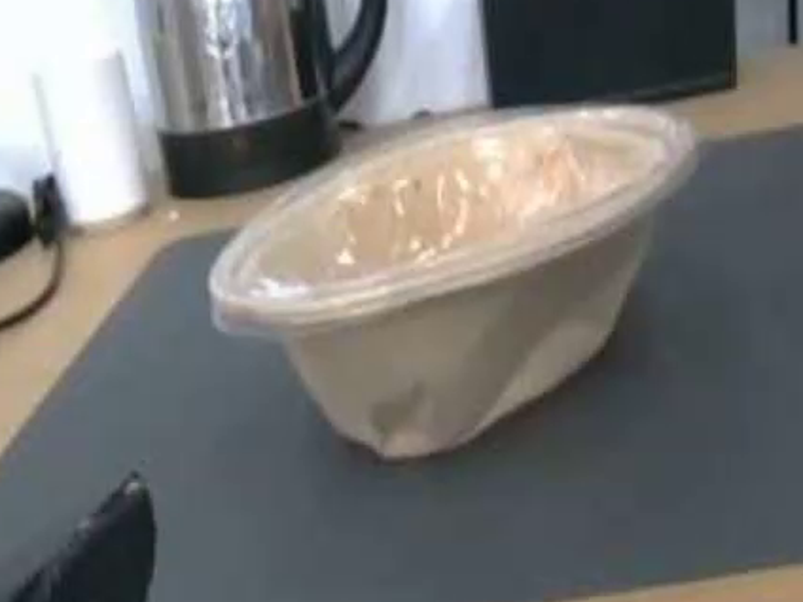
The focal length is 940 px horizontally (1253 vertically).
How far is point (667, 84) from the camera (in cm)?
75.4
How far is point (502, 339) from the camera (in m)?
0.34
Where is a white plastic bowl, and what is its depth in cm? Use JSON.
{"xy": [444, 275], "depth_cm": 29.9}
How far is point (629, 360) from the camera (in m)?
0.41
